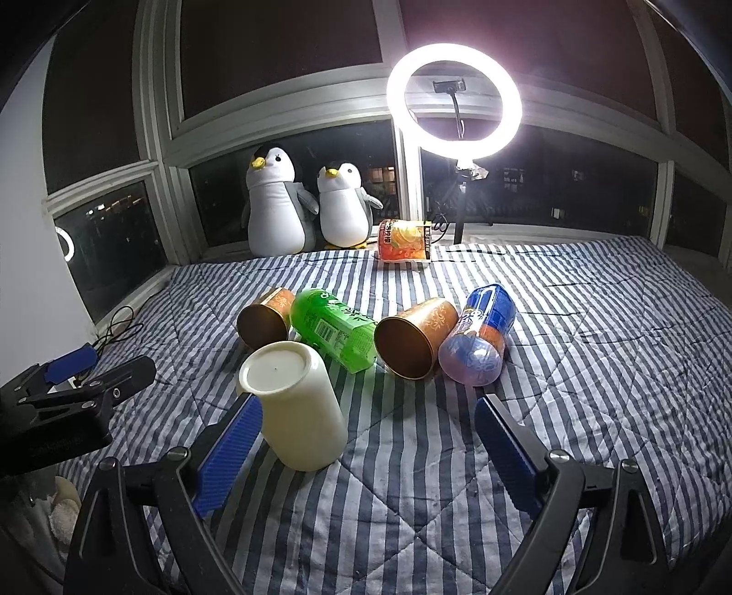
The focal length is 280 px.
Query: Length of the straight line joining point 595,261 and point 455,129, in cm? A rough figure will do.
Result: Around 44 cm.
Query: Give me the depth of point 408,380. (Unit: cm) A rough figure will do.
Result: 30 cm.
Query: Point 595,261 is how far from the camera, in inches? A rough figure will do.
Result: Somewhere near 19 in.
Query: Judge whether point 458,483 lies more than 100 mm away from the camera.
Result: Yes.
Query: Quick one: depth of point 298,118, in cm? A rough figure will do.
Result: Estimated at 55 cm.
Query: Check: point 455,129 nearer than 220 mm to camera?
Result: No.
